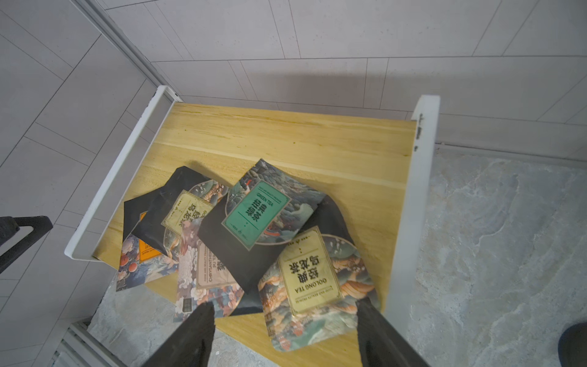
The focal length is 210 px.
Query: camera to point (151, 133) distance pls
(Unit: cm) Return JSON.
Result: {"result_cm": 25.6}
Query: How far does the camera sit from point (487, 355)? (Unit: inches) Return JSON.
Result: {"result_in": 13.7}
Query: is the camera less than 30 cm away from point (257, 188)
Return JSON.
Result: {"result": true}
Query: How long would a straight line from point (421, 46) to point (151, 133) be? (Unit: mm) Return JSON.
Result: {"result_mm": 432}
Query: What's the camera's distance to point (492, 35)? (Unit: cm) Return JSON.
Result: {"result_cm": 29.7}
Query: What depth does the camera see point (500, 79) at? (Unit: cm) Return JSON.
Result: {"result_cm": 34.3}
